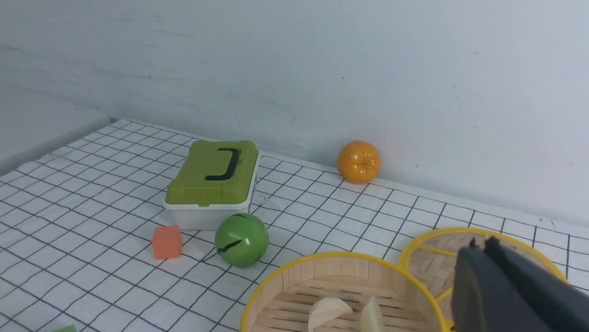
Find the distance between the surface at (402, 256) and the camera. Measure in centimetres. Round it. Roughly 61 cm from the viewpoint.
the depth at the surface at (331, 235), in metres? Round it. Close to 0.69 m.
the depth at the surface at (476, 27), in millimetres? 635 mm from the camera.
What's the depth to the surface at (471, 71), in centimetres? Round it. 67 cm from the camera.
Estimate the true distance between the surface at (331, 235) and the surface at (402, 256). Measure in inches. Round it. Straight line: 5 in.
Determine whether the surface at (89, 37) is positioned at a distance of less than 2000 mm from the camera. yes
